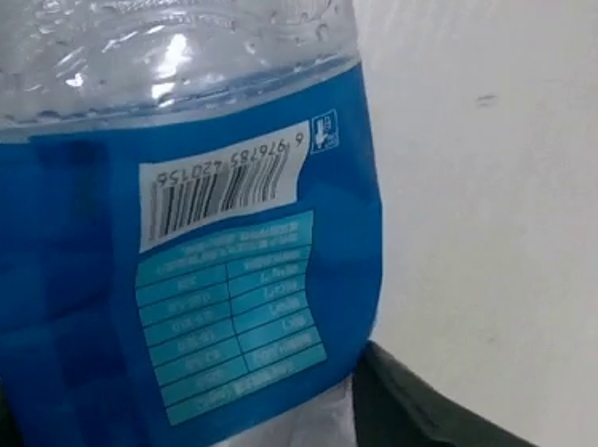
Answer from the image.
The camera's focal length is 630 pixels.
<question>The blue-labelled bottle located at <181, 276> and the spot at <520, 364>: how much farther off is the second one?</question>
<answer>6.3 centimetres</answer>
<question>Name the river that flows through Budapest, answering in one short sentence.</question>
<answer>The Danube flows through Budapest.</answer>
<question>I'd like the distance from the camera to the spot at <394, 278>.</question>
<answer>15.3 centimetres</answer>
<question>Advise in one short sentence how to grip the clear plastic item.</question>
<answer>Hold it gently but firmly around its sides, since thin plastic can dent if squeezed too hard.</answer>
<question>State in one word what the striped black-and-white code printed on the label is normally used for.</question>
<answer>Scanning</answer>
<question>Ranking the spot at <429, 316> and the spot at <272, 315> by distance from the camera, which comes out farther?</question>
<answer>The spot at <429, 316></answer>
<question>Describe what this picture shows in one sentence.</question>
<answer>A clear plastic bottle with a blue label, a barcode and a light blue table of text appears upside down in front of a pale surface, with a dark object at the bottom edge.</answer>
